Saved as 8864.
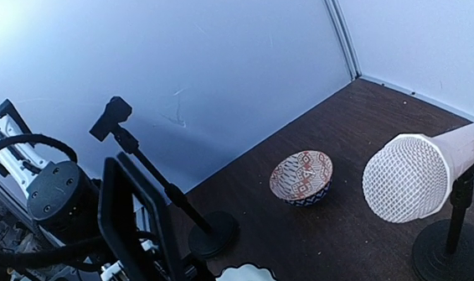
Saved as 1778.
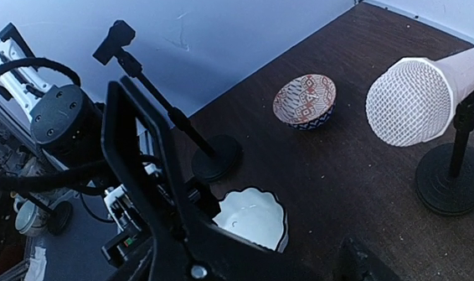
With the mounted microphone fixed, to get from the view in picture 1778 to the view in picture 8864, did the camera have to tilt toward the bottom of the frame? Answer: No
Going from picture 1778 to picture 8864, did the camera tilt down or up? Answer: Up
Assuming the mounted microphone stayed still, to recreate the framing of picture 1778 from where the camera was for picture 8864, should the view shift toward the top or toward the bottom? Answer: Toward the bottom
